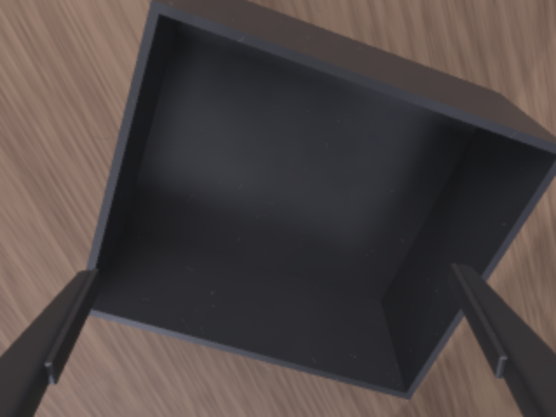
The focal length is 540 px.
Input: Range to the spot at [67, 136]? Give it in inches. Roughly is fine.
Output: I'd estimate 9 inches.
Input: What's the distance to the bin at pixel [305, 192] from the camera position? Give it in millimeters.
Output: Looks like 231 millimeters.
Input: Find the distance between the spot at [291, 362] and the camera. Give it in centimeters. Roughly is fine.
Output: Somewhere near 20 centimeters.
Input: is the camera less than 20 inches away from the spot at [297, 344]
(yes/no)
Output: Yes
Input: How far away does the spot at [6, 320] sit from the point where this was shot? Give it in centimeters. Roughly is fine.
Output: Close to 27 centimeters.
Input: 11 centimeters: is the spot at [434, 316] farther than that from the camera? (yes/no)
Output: Yes
